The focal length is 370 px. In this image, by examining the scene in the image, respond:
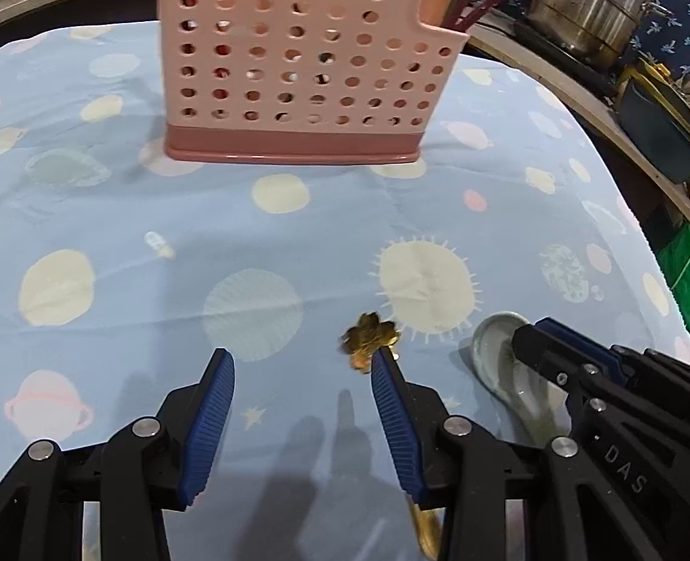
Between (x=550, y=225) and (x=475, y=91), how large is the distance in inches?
7.62

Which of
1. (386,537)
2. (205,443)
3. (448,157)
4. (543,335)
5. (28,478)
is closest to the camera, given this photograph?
(28,478)

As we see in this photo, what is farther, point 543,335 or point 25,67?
point 25,67

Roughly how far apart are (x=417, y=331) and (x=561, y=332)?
76 mm

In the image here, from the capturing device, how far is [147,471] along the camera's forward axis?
6.4cm

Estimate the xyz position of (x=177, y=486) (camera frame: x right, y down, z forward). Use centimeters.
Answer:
(-3.3, 4.4, 6.3)

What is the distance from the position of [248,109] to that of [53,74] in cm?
22.3

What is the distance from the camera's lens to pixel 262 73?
18.1 cm

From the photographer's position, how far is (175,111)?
0.190 metres

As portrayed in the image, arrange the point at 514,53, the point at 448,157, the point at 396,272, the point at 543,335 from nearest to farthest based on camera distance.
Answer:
the point at 543,335, the point at 396,272, the point at 448,157, the point at 514,53

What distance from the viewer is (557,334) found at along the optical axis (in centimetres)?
16.3

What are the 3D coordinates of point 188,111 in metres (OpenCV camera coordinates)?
(-0.093, -0.102, 0.195)

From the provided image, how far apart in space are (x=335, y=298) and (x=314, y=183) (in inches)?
3.24

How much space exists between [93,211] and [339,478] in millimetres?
188

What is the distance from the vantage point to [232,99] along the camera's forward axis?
0.190 meters

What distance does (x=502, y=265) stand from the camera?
0.232 meters

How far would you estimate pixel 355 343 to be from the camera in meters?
0.170

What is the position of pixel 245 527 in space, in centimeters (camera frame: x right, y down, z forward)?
(-3.5, 9.8, 11.9)

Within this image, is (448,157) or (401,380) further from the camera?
(448,157)

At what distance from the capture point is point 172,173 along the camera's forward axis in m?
0.205

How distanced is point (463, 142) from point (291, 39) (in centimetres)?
18.7

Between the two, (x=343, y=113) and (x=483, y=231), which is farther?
(x=483, y=231)

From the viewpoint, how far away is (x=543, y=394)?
0.176 metres
